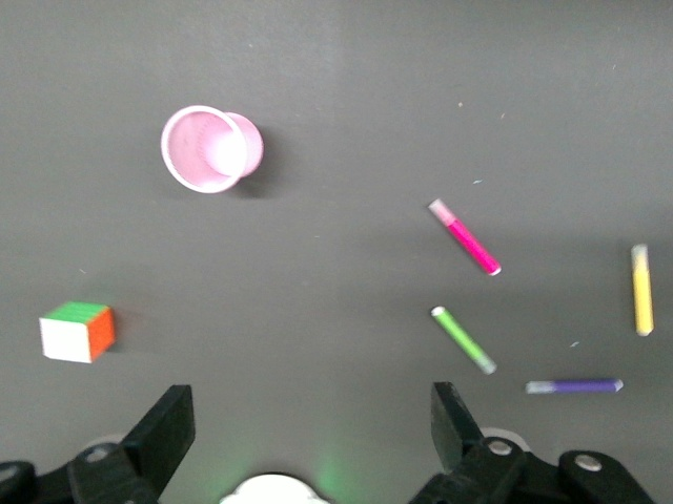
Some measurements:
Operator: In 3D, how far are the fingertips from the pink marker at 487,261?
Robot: 17.2 in.
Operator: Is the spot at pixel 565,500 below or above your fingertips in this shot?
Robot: Below.
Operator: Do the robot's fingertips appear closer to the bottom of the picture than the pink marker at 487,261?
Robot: Yes.
